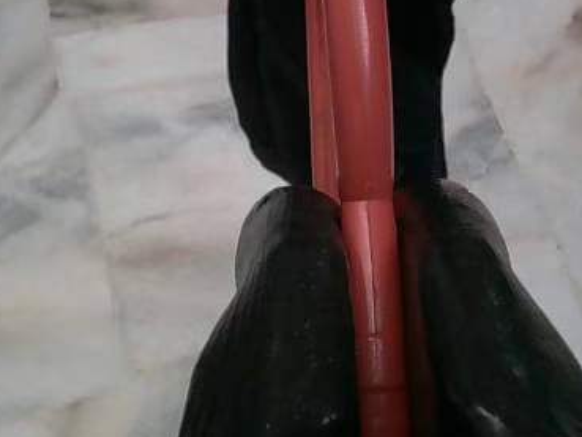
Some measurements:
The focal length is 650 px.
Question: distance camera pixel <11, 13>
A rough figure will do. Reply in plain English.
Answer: Pixel <11, 13> is at a depth of 40 in.

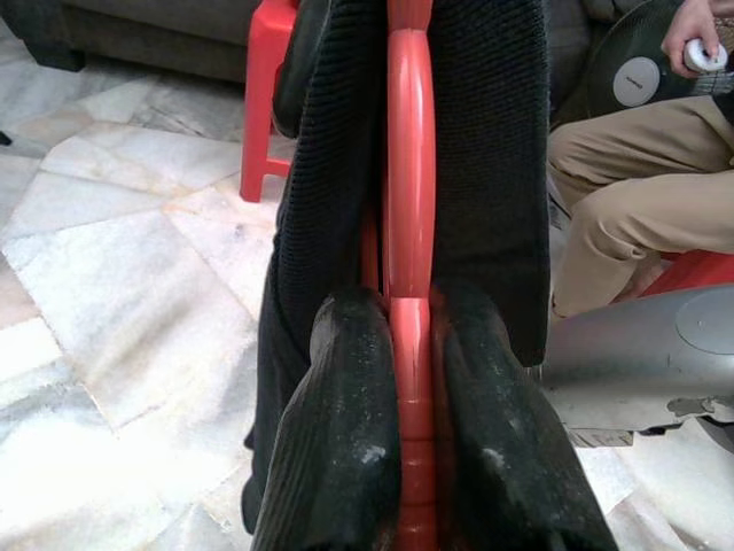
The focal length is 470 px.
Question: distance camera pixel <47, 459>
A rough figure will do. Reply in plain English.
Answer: Pixel <47, 459> is at a depth of 28 in.

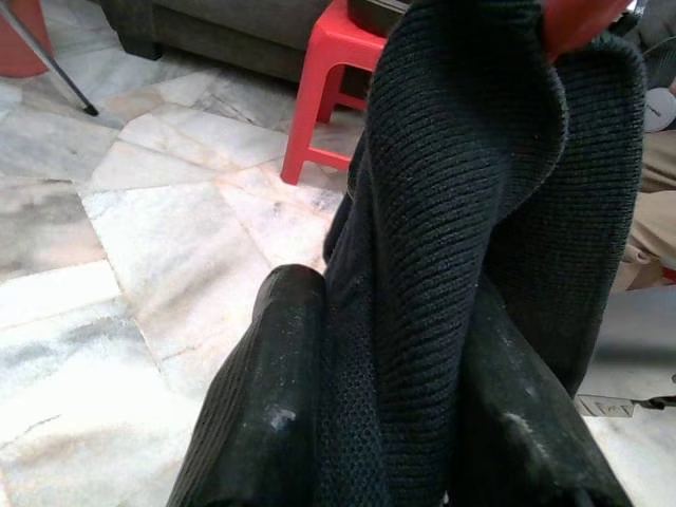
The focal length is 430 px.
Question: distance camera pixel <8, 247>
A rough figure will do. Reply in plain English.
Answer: Pixel <8, 247> is at a depth of 36 in.

